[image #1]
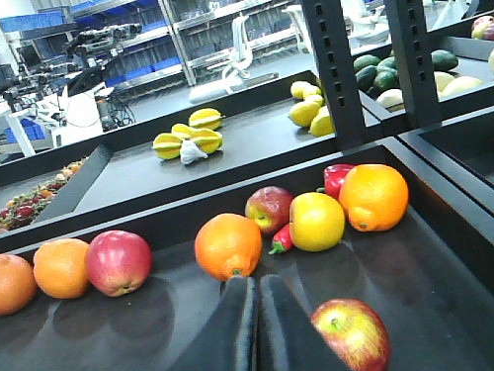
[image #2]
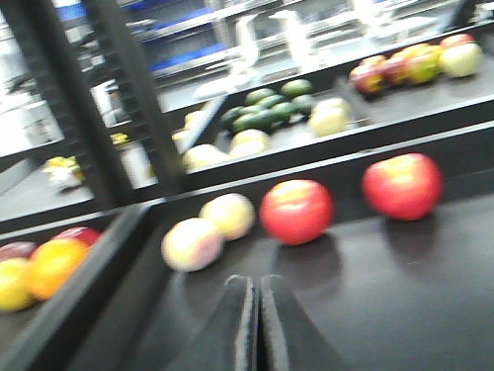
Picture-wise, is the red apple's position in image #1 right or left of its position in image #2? left
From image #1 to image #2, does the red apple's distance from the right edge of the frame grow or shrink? shrink
